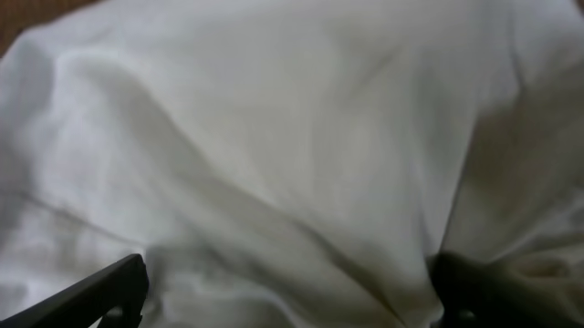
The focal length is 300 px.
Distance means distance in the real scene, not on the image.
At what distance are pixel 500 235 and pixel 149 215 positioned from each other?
0.120m

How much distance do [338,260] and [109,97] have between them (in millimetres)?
100

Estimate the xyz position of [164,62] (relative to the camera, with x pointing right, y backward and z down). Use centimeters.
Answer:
(-4.7, -10.7, -3.7)

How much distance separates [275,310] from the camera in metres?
0.101

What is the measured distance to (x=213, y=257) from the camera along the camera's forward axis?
0.102 meters

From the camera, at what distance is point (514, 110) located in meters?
0.101

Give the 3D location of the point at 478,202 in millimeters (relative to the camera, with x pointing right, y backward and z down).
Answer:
(63, -100, 13)

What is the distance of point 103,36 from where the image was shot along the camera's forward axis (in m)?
0.108

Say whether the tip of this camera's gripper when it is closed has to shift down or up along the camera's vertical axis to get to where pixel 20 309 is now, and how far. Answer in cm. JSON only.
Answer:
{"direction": "down", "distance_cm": 1.8}

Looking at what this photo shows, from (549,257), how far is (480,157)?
0.127 feet

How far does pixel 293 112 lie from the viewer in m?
0.104

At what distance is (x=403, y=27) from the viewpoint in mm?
103

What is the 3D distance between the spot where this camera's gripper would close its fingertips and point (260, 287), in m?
0.014

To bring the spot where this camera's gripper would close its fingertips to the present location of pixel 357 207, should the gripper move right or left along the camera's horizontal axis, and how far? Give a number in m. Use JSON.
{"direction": "right", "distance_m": 0.023}

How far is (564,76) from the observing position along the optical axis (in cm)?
9.9

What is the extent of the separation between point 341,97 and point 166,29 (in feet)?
0.223

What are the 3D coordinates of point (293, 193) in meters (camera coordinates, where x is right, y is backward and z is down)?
(0.000, -0.102, 0.010)

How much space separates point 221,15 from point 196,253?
8.5 centimetres

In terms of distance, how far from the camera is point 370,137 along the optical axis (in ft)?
0.334

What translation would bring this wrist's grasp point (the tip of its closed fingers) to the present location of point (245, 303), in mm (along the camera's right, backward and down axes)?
(-15, -6, 14)

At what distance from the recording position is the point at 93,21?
0.108 m

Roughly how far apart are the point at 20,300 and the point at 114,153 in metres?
0.062
